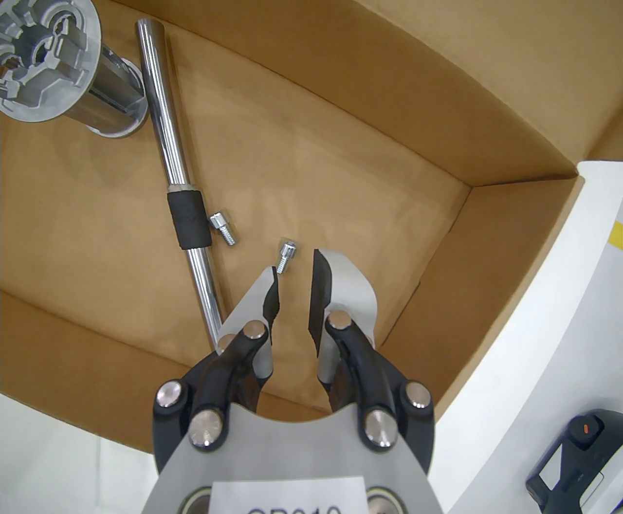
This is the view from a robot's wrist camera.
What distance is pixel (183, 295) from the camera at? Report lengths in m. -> Depth: 0.160 m.
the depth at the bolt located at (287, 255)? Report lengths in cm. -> Estimated at 15.1 cm.
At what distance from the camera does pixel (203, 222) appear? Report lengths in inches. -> The camera is 5.4 in from pixel (203, 222).
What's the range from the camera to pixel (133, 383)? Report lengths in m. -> Looks like 0.141 m.
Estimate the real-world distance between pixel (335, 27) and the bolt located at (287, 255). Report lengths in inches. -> roughly 4.5 in
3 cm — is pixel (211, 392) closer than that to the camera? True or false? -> false
